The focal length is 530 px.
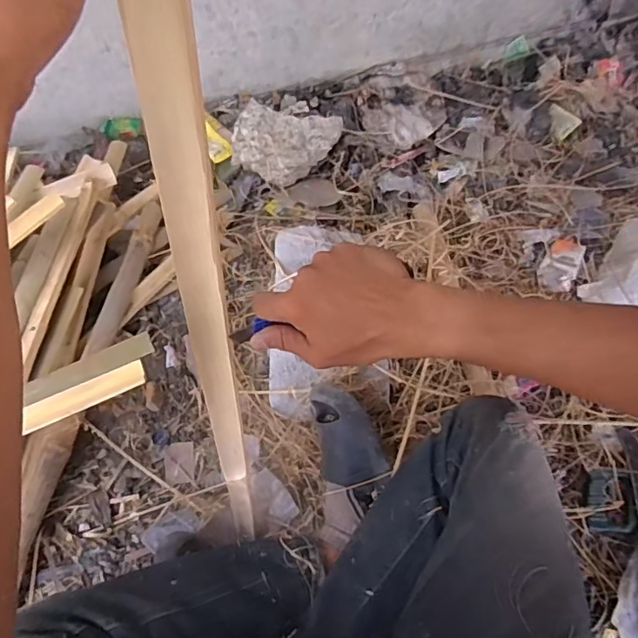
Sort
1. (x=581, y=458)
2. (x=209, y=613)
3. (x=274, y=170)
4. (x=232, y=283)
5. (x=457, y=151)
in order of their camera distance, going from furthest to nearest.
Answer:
1. (x=457, y=151)
2. (x=274, y=170)
3. (x=232, y=283)
4. (x=581, y=458)
5. (x=209, y=613)

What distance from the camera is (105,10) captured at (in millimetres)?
1021

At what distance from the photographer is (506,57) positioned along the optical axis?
1.41 meters

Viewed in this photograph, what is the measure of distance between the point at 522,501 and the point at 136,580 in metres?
0.47

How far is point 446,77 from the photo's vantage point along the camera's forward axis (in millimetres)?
1379

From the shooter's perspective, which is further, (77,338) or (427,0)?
(427,0)

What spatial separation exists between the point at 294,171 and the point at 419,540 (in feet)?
2.60

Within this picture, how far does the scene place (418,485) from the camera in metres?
0.69

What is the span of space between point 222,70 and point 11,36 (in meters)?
1.12

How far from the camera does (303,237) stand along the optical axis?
3.189ft

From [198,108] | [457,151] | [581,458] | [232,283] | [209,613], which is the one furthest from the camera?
[457,151]

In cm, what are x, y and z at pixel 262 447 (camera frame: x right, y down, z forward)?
(-9.4, 21.2, 85.0)

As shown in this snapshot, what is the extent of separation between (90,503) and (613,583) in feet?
2.60

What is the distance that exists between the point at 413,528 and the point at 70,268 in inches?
26.85

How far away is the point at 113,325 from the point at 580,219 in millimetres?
943

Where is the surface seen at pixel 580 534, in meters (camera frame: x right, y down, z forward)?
(0.394, 0.328, 0.800)

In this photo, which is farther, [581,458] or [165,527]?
[581,458]

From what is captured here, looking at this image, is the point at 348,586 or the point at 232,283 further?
the point at 232,283

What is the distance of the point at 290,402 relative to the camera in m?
0.83

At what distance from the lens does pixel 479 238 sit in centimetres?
105.8

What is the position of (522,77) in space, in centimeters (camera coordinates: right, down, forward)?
(50.1, -59.6, 136.8)

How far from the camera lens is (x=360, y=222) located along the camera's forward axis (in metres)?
1.10

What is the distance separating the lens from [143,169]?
3.841 ft
